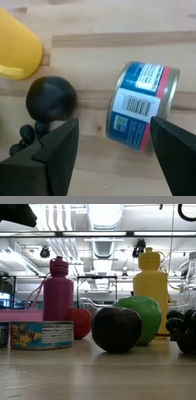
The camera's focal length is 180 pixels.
Is the tipped can at column 142, row 106 rightward of where the gripper currently is? Return a boolean. -> true
Forward distance along the tool axis, fingertips to the tipped can at column 142, row 106? [centimeters] No need to be exact. -> 3 cm
